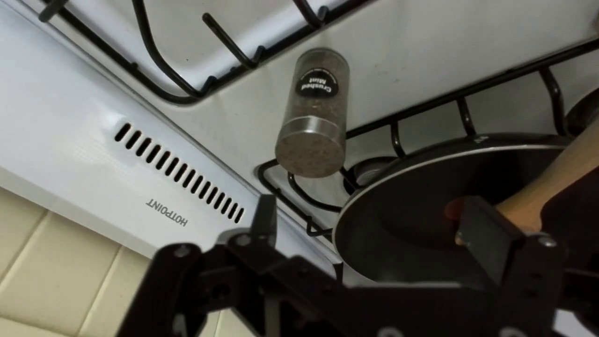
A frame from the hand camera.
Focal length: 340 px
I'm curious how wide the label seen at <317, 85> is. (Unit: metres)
0.027 m.
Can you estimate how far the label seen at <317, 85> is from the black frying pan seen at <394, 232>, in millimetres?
230 mm.
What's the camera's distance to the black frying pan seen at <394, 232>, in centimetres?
39.2 cm.
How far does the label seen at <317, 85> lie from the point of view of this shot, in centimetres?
22.5 cm.
